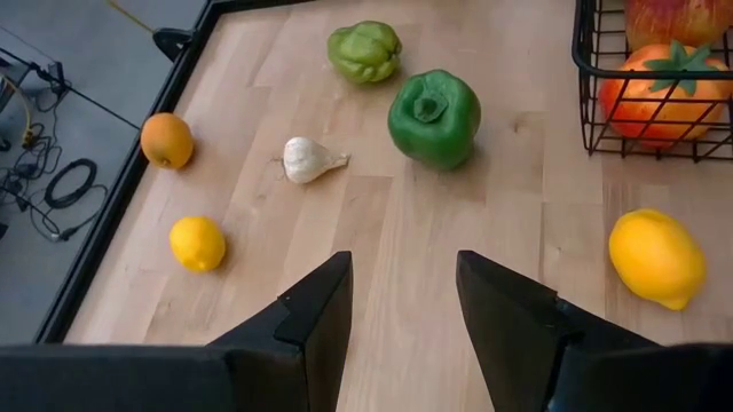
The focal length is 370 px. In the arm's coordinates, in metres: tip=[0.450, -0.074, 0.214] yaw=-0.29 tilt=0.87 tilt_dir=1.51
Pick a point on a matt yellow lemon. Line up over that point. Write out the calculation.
Matt yellow lemon: pixel (656, 258)
Going straight down, the gripper lands at: (452, 358)
Gap right in the picture ≈ 0.141 m
Gap up in the picture ≈ 0.052 m
Picture right, in the arm's axes = (cos(yaw), sin(yaw)) = (cos(-0.29), sin(-0.29)) = (0.958, -0.286)
Picture up, in the arm's axes = (-sin(yaw), cos(yaw)) = (0.286, 0.958)
Move = gap right × picture right + gap up × picture up = 0.141 × (0.958, -0.286) + 0.052 × (0.286, 0.958) = (0.150, 0.009) m
Target = tip + move = (0.450, -0.074) + (0.150, 0.009) = (0.600, -0.065) m
Length of the move = √(0.150² + 0.009²) = 0.150 m
Lined up to begin with (within 0.02 m)? 0.150 ≥ 0.02, so no
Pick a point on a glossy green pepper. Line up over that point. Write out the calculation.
Glossy green pepper: pixel (433, 118)
Going straight down, the gripper lands at: (452, 358)
Gap right in the picture ≈ 0.008 m (measured in the arm's xy plane; from this camera angle, the point appears left of the landing spot)
Gap up in the picture ≈ 0.176 m
Picture right, in the arm's axes = (cos(yaw), sin(yaw)) = (cos(-0.29), sin(-0.29)) = (0.958, -0.286)
Picture up, in the arm's axes = (-sin(yaw), cos(yaw)) = (0.286, 0.958)
Move = gap right × picture right + gap up × picture up = 0.008 × (0.958, -0.286) + 0.176 × (0.286, 0.958) = (0.058, 0.166) m
Target = tip + move = (0.450, -0.074) + (0.058, 0.166) = (0.508, 0.092) m
Length of the move = √(0.058² + 0.166²) = 0.176 m
Lined up to begin with (within 0.02 m)? 0.176 ≥ 0.02, so no
